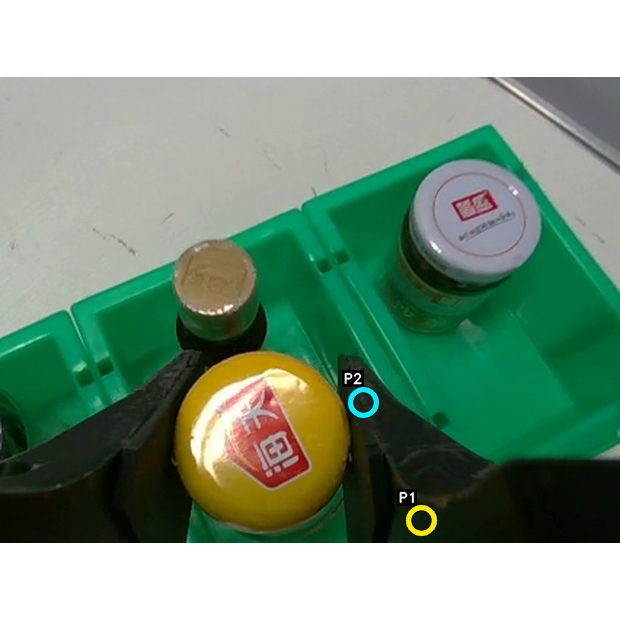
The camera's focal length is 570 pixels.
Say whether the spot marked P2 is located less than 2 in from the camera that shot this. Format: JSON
{"value": false}

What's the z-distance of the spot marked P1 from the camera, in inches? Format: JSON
{"value_in": 2.0}

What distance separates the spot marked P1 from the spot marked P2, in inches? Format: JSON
{"value_in": 2.2}

